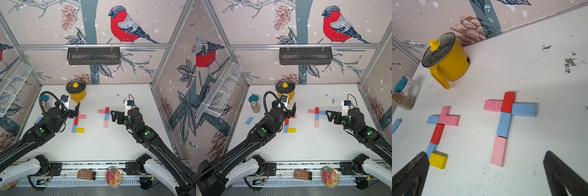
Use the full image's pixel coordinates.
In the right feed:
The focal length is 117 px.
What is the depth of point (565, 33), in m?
0.375
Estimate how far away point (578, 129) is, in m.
0.248
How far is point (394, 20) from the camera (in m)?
0.620
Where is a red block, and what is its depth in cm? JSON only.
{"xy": [508, 102], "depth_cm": 33.8}
